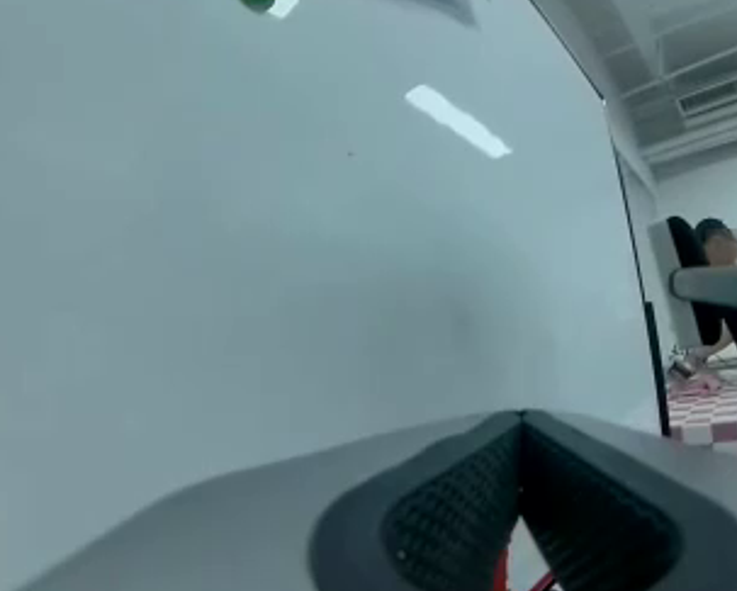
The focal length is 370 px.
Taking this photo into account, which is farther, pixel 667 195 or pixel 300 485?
pixel 667 195

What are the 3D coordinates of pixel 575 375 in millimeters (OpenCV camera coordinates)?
(230, 101, 378)

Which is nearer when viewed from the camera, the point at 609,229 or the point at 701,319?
the point at 701,319

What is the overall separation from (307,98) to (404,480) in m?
0.220

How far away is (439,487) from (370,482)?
1.5 centimetres

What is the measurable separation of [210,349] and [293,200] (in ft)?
0.287

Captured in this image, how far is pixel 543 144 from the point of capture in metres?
0.436

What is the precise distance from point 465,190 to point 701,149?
3.786 m

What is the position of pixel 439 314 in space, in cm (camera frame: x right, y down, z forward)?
(4.9, 1.5, 26.6)

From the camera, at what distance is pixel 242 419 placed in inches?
6.97

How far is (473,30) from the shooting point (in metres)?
0.365

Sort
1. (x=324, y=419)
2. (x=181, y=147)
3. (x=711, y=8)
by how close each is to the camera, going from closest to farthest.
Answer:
(x=181, y=147) → (x=324, y=419) → (x=711, y=8)

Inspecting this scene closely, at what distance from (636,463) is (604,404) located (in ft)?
1.454

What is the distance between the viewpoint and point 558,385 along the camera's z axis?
0.351 metres

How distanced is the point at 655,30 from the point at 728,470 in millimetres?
3451

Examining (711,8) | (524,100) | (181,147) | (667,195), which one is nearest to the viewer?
(181,147)

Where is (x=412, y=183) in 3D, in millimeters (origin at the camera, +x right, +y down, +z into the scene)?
(30, -83, 269)

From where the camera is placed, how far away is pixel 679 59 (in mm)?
1973

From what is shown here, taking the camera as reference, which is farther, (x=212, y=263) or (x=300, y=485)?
(x=212, y=263)

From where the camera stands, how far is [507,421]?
0.097 m

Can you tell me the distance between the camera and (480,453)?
88mm

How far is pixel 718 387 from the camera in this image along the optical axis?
3.040 ft

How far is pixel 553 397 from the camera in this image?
1.120ft
